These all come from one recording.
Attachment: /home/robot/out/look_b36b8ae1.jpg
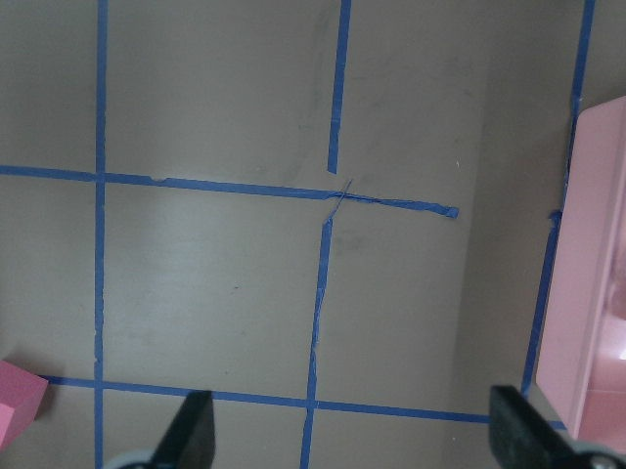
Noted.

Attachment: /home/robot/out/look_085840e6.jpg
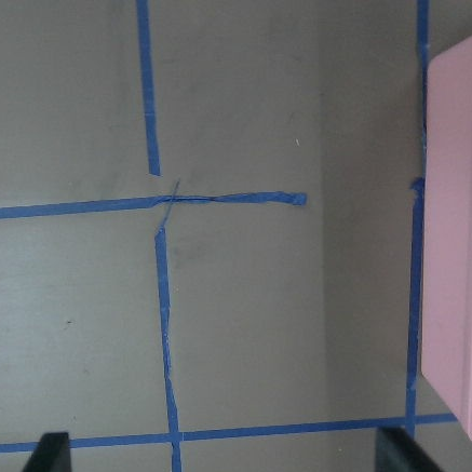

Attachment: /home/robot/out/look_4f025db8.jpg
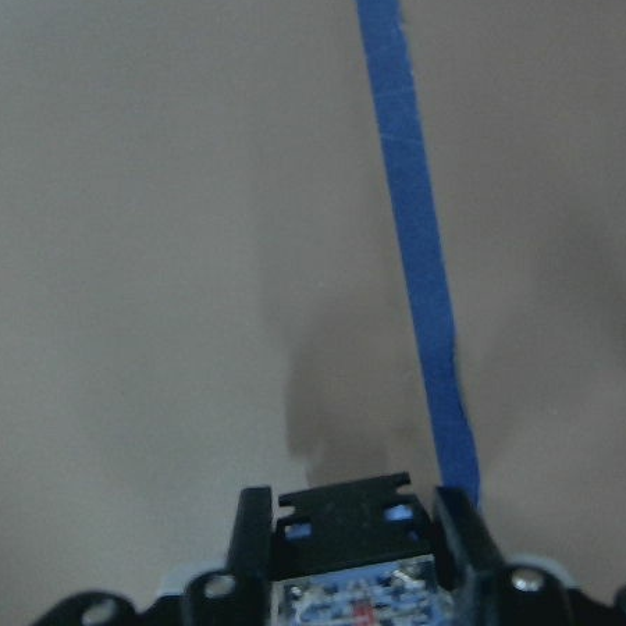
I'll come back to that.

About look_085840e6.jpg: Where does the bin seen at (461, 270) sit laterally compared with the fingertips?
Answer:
Close to 0.202 m to the right.
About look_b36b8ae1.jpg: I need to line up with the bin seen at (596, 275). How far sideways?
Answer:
That's 0.227 m to the right.
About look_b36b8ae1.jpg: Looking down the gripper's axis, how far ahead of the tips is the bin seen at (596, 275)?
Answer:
That'd be 0.230 m.
